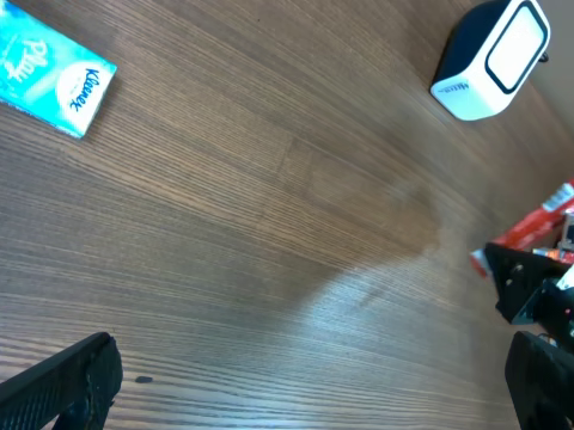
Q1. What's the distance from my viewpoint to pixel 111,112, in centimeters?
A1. ~28.5 centimeters.

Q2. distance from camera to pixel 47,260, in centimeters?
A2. ~27.5 centimeters.

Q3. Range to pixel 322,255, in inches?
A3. ~15.7 inches.

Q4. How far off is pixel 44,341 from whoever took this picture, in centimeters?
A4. ~28.0 centimeters.

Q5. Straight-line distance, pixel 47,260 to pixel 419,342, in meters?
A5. ~0.432 meters.

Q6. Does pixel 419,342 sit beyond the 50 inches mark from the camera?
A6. No.

